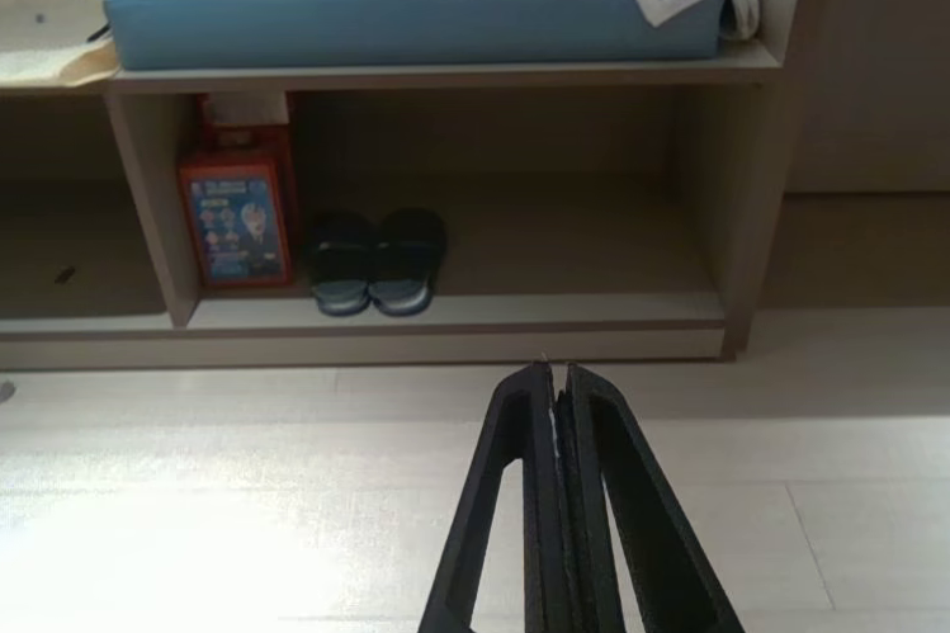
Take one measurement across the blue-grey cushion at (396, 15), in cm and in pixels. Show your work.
Real span ≈ 69.6 cm
Edge pixels: (108, 15), (719, 15)
Span in pixels = 719 - 108 = 611 px
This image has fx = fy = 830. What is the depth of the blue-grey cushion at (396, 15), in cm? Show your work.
Distance from the camera = focal length * real span / span in pixels = 830 * 69.6 / 611 = 94.5 cm
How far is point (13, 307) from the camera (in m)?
1.228
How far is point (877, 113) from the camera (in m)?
1.517
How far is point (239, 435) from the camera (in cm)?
112.1
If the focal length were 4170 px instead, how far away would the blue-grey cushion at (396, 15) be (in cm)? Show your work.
Distance from the camera = focal length * real span / span in pixels = 4170 * 69.6 / 611 = 475.0 cm
